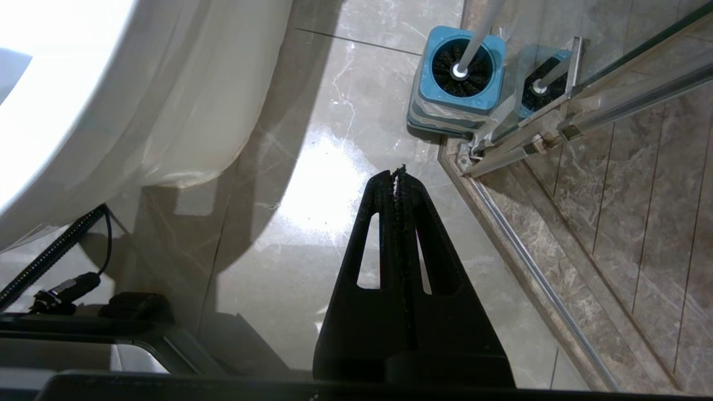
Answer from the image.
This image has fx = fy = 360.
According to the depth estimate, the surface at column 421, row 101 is 45.7 centimetres from the camera.
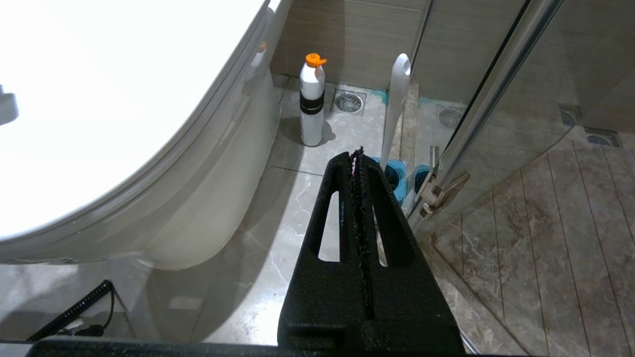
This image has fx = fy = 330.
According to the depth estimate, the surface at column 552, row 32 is 27.5 centimetres from the camera.
